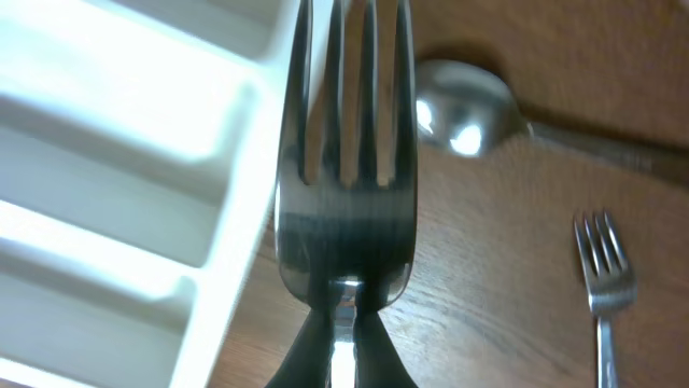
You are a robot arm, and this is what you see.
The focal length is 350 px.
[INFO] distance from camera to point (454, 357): 24.3 centimeters.
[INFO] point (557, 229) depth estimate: 20.6 centimeters.
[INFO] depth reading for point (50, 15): 17.7 centimeters.
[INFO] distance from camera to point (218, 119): 19.1 centimeters.
